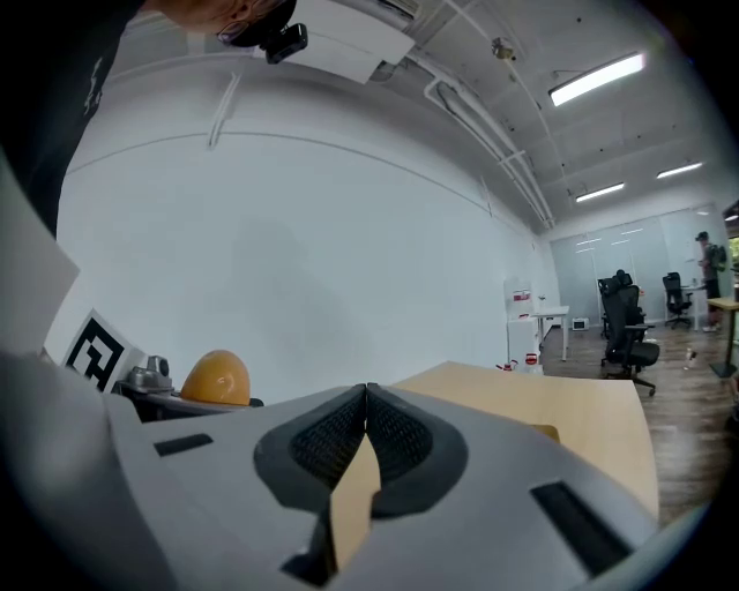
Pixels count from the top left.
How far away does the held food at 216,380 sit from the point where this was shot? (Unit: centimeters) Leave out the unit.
11.9

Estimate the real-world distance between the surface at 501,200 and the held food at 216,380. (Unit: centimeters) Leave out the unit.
323.8

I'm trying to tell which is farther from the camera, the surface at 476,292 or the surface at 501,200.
surface at 501,200

